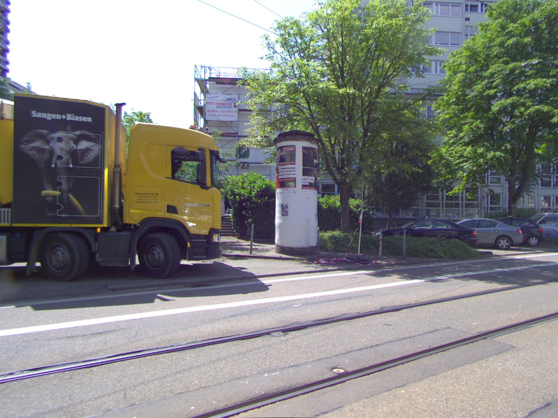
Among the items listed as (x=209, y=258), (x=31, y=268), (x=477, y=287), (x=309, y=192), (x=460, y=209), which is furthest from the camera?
(x=460, y=209)

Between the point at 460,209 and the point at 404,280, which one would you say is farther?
the point at 460,209

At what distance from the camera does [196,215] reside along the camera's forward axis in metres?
8.30

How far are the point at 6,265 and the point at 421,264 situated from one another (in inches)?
443

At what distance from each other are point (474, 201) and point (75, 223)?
32.4m

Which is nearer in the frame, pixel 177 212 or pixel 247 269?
pixel 177 212

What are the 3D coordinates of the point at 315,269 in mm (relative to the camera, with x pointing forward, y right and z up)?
(9476, 1012, -1612)

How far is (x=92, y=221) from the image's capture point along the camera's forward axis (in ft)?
24.9

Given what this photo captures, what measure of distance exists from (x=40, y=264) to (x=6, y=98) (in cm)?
396

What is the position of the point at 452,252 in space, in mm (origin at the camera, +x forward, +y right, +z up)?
(12902, 6563, -1590)

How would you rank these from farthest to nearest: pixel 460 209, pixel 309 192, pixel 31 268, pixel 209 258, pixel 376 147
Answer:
pixel 460 209 > pixel 376 147 > pixel 309 192 > pixel 209 258 > pixel 31 268

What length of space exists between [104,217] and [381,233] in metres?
10.2

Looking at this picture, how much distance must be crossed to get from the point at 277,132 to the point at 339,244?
4.89m

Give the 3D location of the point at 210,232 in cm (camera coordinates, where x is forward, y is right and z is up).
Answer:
(844, -167, -56)

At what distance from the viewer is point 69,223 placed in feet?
24.6

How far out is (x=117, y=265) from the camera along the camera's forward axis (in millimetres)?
9162

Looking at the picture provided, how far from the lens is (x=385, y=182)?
2009 centimetres

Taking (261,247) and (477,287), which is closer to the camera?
(477,287)

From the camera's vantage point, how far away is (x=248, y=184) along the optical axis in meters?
17.8

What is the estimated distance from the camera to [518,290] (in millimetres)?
6650

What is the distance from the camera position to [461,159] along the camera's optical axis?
67.9 ft

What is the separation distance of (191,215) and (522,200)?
4420cm

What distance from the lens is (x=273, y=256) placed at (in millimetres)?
11421
